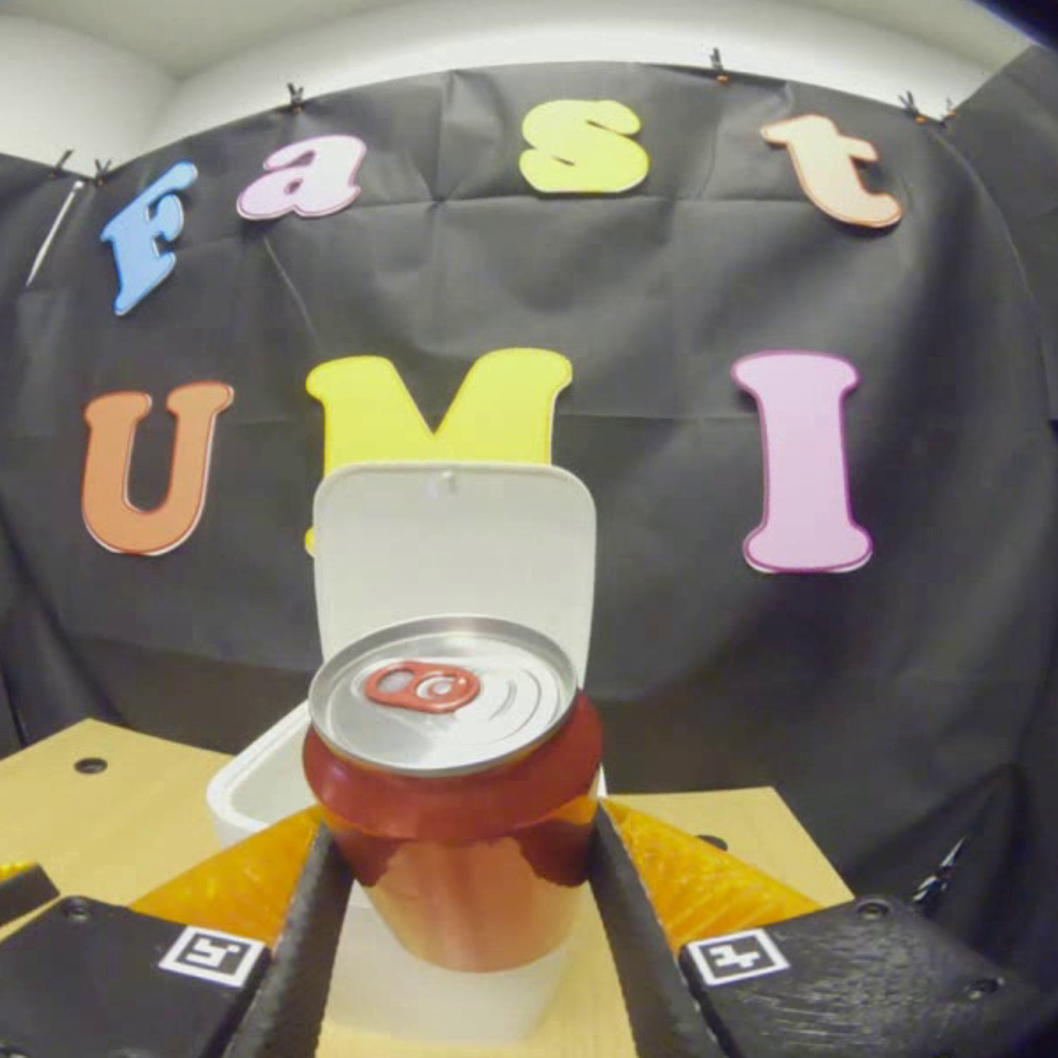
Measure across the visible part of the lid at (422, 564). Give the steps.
True size ≈ 19.5 cm
Edge pixels: (313, 557), (595, 577)
Size in pixels = √((595 - 313)² + (577 - 557)²) = 283 px
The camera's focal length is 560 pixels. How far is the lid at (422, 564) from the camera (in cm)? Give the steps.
Depth = focal length · true size / size in pixels = 560 · 19.5 / 283 = 38.6 cm
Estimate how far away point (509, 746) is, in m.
0.089
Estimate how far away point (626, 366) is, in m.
0.652
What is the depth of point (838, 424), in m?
0.564
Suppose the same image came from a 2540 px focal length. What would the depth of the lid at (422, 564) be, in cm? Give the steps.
Depth = focal length · true size / size in pixels = 2540 · 19.5 / 283 = 175.0 cm
